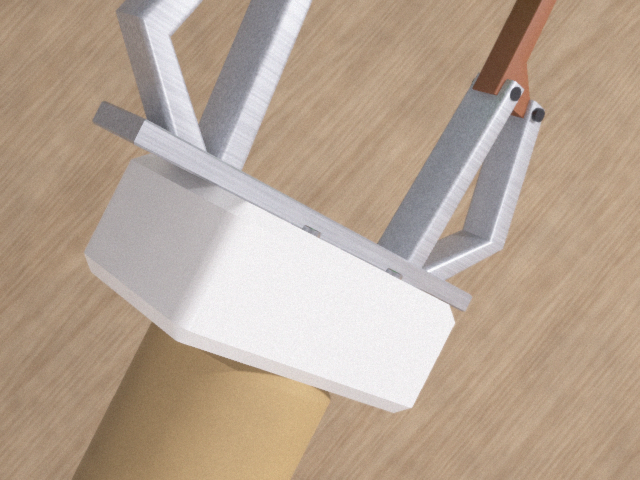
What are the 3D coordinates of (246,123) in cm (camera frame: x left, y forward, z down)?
(1.7, 20.7, -2.8)

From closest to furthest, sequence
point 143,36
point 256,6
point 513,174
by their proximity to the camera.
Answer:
point 143,36, point 256,6, point 513,174

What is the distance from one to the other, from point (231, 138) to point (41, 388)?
1.028 metres

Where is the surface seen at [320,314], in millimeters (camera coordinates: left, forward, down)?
(0, 214, 18)

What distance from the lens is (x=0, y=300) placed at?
3.800 feet

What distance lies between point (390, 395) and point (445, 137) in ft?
0.270

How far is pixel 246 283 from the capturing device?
196 mm

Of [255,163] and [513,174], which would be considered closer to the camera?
[513,174]

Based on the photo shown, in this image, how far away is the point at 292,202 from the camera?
21.9cm

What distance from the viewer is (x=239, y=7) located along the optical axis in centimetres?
119.4

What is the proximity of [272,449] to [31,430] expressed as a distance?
1.014 meters

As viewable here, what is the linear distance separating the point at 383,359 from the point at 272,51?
0.087 meters

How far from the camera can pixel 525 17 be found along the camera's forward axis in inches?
10.39

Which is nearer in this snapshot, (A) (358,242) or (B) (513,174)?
(A) (358,242)

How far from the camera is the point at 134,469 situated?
21.5 cm

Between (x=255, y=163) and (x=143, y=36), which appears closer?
(x=143, y=36)

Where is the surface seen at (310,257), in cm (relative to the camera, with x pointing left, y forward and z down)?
(0.2, 20.6, 0.4)

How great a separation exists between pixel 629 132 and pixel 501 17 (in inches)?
9.22

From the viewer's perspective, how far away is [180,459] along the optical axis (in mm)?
213

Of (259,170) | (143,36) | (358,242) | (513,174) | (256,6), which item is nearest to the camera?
(143,36)

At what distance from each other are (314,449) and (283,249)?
98.1 cm

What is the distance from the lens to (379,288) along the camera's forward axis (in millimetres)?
224

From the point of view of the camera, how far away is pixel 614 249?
1.165 metres
